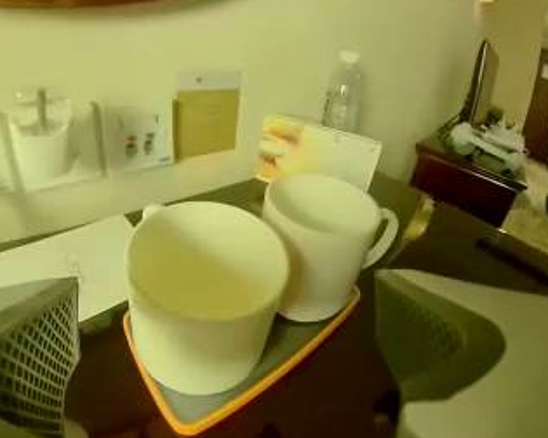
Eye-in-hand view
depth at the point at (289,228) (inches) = 6.5
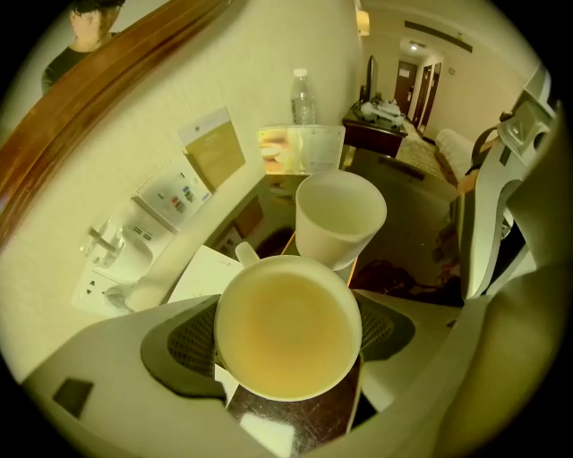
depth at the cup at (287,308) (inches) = 3.3
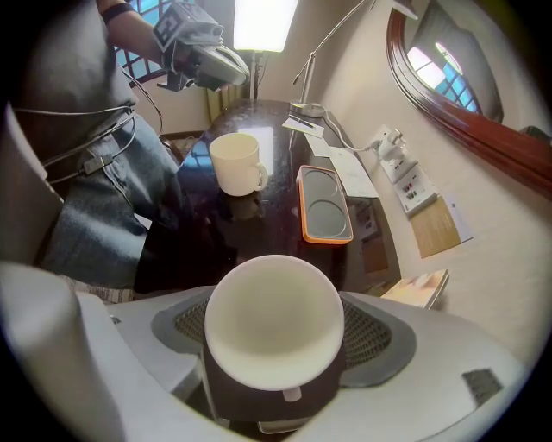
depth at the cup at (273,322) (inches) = 3.4
